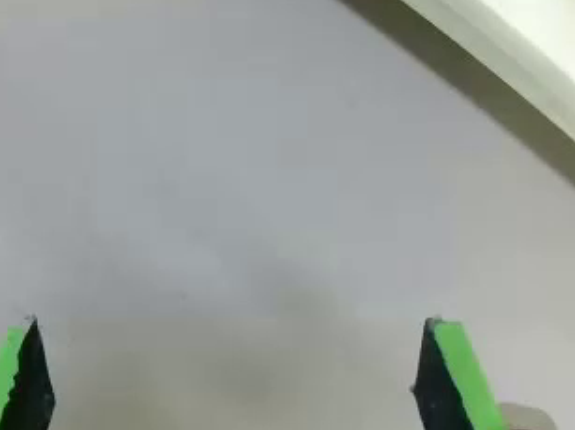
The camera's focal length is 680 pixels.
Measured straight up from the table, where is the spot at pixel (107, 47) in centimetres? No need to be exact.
0 cm.
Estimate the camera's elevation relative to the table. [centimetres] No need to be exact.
25 cm.
